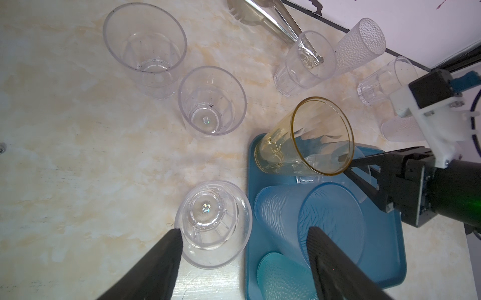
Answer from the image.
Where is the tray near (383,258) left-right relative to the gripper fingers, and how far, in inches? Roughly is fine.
12 inches to the right, roughly.

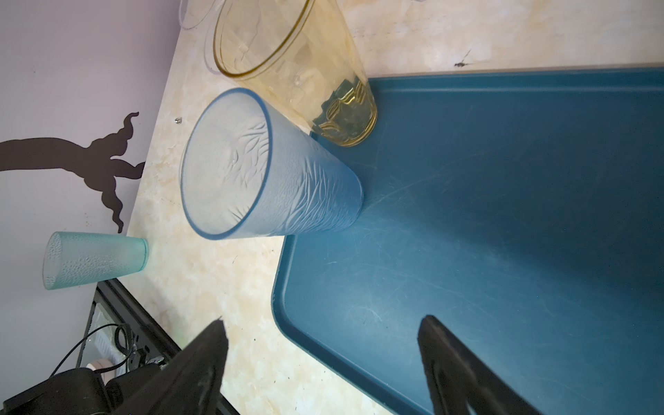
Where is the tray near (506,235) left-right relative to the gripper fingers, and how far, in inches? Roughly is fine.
6 inches to the right, roughly.

